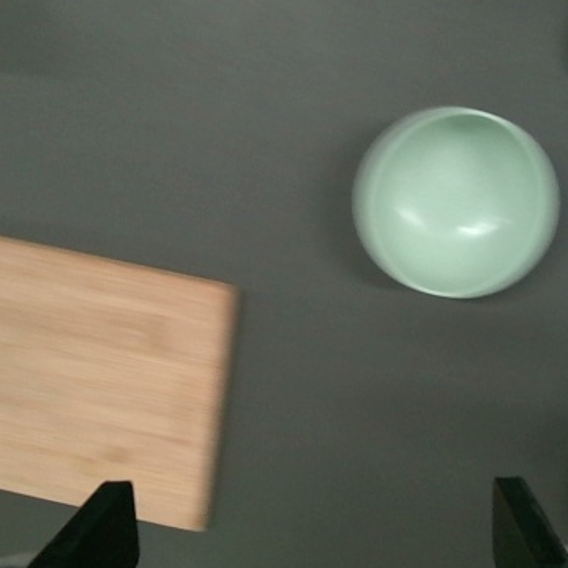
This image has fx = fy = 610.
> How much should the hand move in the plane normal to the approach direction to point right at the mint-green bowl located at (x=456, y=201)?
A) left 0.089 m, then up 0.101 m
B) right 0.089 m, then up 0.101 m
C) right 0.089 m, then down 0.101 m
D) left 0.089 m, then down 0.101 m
B
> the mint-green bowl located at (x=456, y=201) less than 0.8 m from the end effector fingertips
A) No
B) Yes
B
